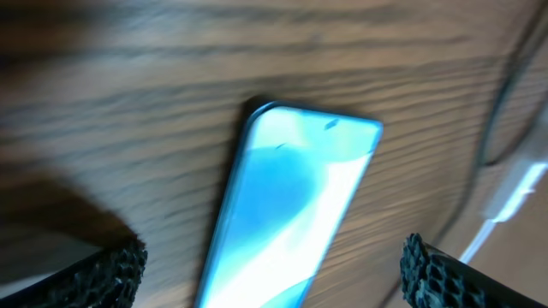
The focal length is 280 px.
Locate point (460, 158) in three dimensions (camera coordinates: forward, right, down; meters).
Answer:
(0.250, 0.168, 0.004)

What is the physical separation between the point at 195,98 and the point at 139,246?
0.187 ft

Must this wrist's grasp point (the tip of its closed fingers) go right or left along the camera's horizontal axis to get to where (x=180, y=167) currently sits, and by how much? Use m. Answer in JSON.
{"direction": "left", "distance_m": 0.030}

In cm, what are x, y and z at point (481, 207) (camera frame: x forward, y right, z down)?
(40.3, 30.3, 7.8)

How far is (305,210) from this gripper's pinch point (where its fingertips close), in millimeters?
39

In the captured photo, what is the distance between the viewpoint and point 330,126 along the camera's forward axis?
11.3 cm

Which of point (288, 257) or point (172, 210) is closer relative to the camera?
point (172, 210)

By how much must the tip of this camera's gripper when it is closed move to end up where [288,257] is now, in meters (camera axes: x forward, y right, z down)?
(0.046, 0.008, 0.019)

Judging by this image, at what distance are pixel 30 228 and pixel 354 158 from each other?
0.120m

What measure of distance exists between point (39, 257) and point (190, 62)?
72 millimetres

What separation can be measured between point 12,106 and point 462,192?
369 mm

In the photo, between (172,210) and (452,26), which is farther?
(452,26)

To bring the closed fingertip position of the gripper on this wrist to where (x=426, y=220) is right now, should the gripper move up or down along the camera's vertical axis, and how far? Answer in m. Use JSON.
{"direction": "down", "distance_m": 0.033}

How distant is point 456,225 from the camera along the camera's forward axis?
0.371 metres

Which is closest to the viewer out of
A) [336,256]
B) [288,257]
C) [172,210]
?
[172,210]

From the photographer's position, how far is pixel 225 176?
105 millimetres

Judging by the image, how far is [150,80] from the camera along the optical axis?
75 millimetres

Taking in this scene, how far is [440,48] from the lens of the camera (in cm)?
14.7

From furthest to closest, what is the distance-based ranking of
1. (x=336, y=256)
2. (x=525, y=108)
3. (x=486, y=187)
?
(x=486, y=187) → (x=525, y=108) → (x=336, y=256)

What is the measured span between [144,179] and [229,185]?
0.099 feet

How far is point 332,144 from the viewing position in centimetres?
11.8

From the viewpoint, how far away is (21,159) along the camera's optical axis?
6.7cm

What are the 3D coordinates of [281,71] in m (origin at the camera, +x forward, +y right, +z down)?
(0.097, 0.002, -0.029)

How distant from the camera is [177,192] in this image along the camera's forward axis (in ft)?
0.318

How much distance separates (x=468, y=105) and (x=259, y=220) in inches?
7.32

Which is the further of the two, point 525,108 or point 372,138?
point 525,108

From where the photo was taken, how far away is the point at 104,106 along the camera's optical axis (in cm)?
7.2
